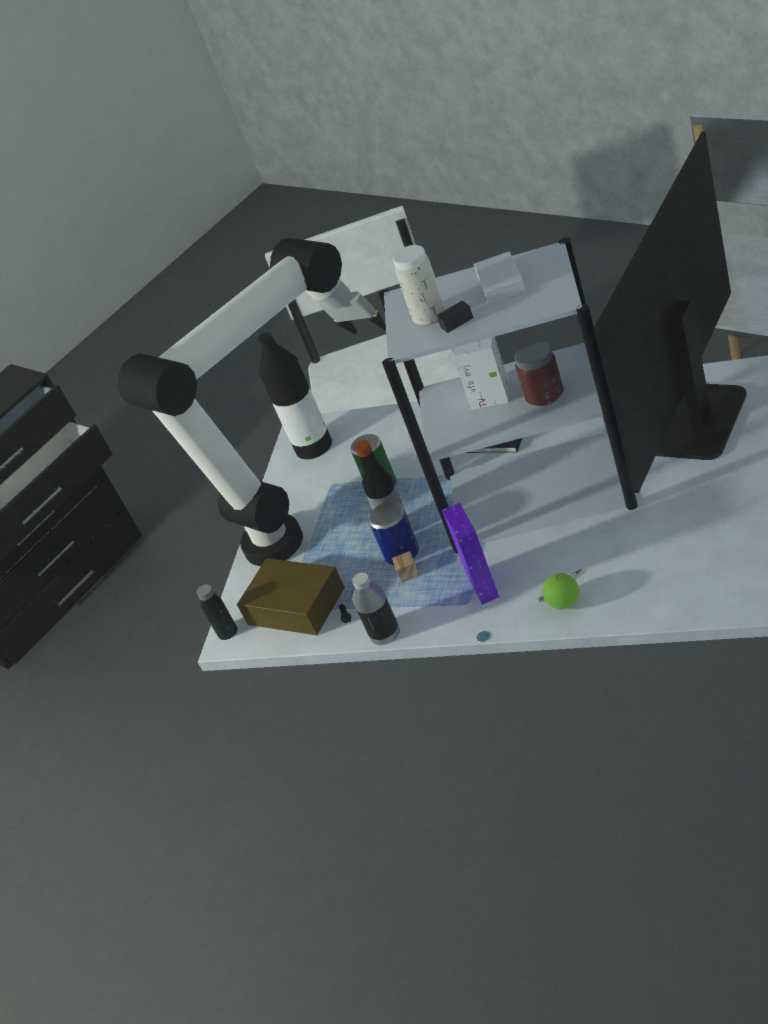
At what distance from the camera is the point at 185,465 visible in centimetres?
466.7

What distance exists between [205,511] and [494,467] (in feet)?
6.23

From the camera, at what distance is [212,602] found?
255.2 centimetres

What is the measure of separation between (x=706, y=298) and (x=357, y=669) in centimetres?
154.1

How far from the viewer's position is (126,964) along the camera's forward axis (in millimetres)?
3213

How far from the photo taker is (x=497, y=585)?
249.2cm

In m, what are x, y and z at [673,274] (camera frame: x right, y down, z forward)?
(0.539, -0.442, 2.464)

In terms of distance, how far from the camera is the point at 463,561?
2.45m

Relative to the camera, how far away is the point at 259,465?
4533mm

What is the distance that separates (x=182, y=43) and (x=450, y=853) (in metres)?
3.85

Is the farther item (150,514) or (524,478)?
(150,514)

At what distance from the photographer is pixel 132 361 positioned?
2424 mm

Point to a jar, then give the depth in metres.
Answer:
(538, 374), 2.398 metres

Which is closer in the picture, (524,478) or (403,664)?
(524,478)

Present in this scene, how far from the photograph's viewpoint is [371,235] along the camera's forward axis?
12.466 ft

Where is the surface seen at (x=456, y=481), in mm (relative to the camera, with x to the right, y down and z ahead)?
(150, -63, 2734)

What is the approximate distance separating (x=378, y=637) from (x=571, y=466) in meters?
0.54
